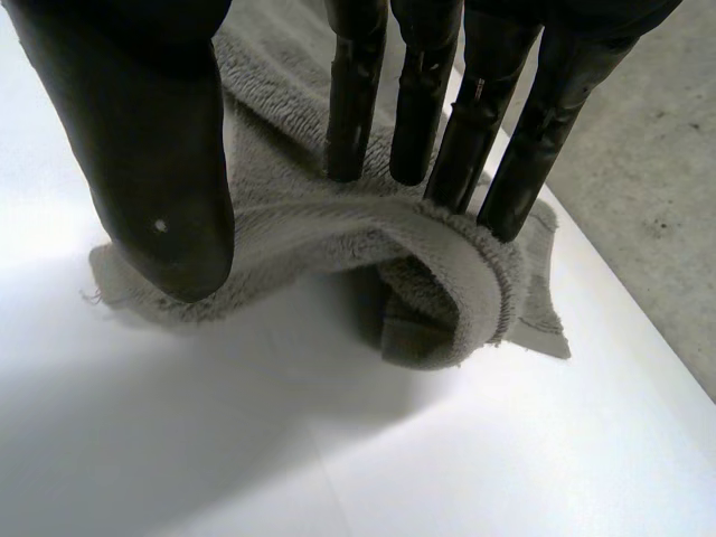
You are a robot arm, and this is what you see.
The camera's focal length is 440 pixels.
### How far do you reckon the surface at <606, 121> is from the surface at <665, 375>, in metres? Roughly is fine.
approximately 0.32 metres

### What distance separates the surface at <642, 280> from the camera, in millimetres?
approximately 547 millimetres

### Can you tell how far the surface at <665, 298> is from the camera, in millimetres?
approximately 532 millimetres

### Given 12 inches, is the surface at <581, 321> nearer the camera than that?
no

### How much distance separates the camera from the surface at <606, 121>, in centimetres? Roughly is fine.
approximately 57 centimetres

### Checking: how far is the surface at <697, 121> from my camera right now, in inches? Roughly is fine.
approximately 20 inches

